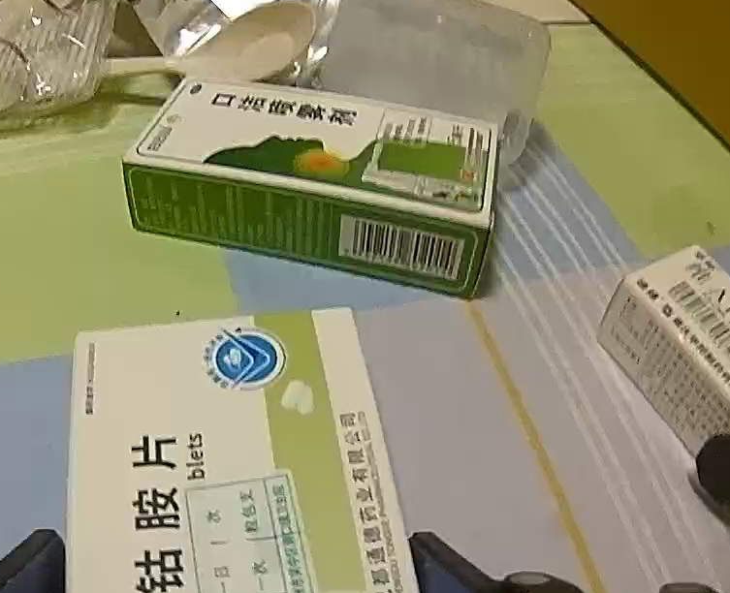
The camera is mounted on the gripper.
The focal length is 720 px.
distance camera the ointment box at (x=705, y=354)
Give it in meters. 0.186
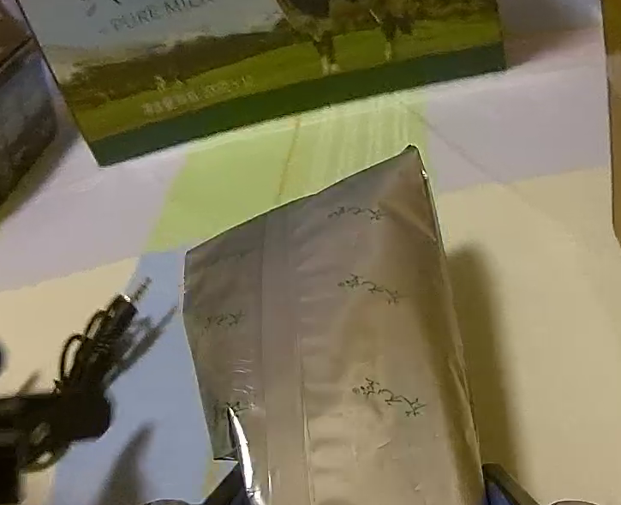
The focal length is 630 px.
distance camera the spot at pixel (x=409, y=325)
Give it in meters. 0.139
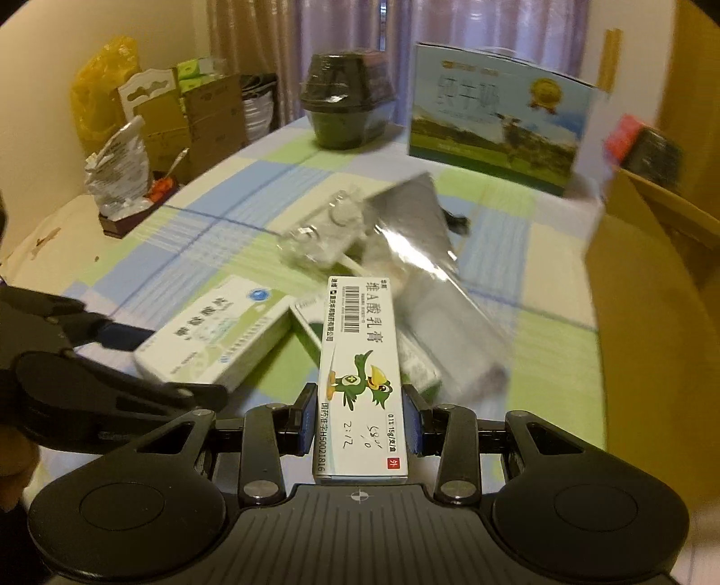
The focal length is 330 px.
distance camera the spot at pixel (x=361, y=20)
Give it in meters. 1.039
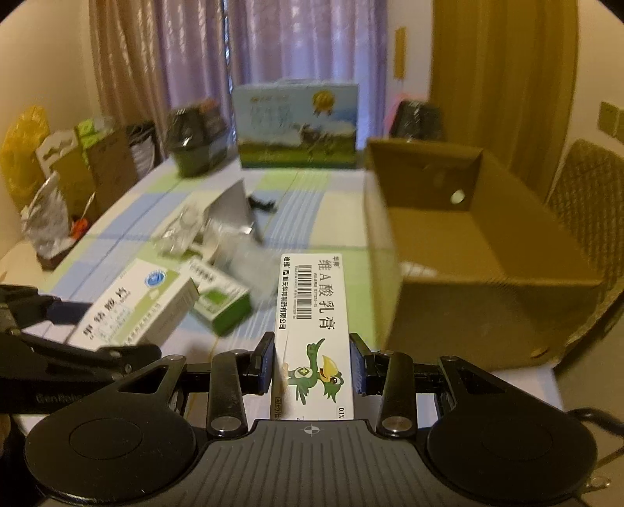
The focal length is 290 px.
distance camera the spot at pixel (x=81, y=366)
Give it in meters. 0.103
